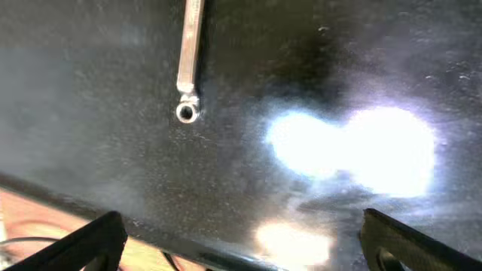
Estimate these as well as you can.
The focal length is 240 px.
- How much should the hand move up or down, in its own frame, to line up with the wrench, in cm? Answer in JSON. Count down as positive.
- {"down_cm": -0.4}
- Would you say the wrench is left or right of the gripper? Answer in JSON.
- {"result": "left"}
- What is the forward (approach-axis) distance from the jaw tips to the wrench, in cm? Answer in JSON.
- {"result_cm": 12.1}
